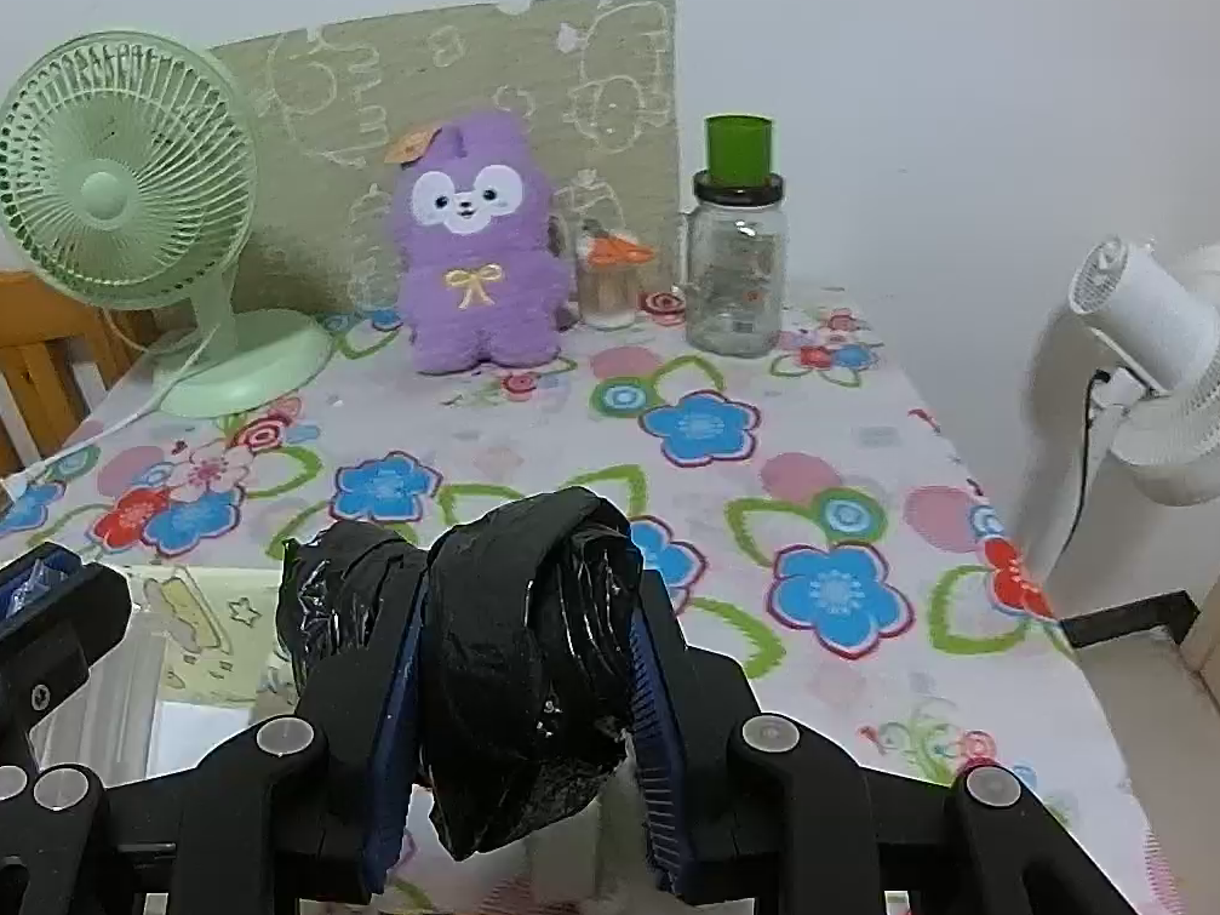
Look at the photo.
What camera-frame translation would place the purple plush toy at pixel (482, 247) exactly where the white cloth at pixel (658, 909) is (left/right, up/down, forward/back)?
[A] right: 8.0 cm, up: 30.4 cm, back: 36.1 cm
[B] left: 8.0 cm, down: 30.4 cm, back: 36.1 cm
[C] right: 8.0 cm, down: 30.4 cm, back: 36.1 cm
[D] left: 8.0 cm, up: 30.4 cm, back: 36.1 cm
C
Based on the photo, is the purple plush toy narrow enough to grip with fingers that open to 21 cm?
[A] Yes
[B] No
A
